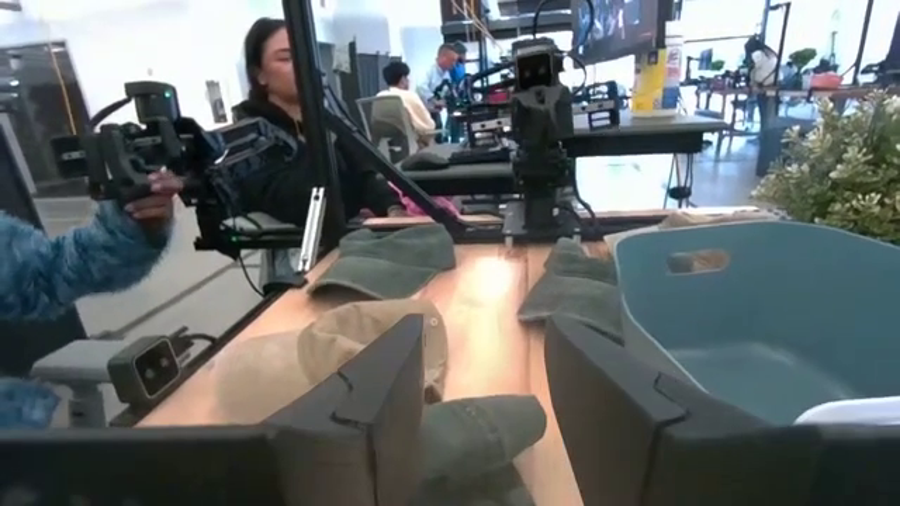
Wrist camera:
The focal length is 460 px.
(1) Turning the photo upside down by spinning it 180 degrees, on which side would the small potted plant @ column 830, row 183 appear, left or right?
Options: right | left
Solution: left
(2) After swapping the beige hat @ column 273, row 366 with the small potted plant @ column 830, row 183, is the beige hat @ column 273, row 366 on the left or right side of the small potted plant @ column 830, row 183, as seen by the camera?
Options: left | right
Solution: right
(3) Suppose the photo is turned upside down. Does the beige hat @ column 273, row 366 end up nearer the bottom than the small potted plant @ column 830, row 183?
Options: yes | no
Solution: no
